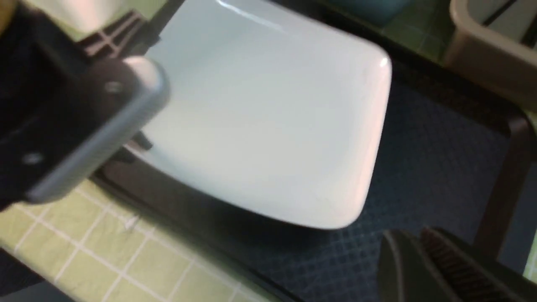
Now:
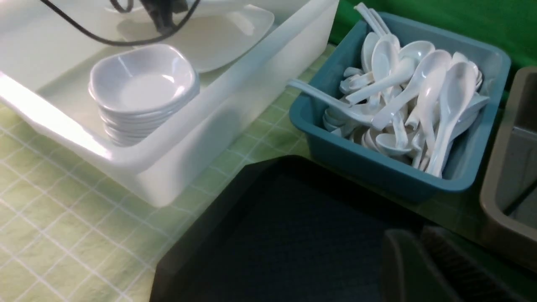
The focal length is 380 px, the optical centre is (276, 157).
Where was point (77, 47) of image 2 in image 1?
out of view
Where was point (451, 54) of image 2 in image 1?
out of view
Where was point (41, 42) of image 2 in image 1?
out of view
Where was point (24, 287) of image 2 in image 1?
out of view
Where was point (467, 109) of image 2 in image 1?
out of view
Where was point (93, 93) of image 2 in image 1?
out of view
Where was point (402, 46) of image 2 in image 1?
out of view
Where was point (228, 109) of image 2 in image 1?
out of view
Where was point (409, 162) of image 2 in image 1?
out of view
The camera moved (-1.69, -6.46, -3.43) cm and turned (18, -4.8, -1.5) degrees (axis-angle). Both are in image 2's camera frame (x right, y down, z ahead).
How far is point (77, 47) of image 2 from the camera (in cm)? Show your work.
Match in image 1: out of view, so can't triangulate
Estimated depth ≈ 65.4 cm
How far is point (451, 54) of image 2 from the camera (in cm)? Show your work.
Match in image 1: out of view, so can't triangulate
Estimated depth ≈ 60.0 cm
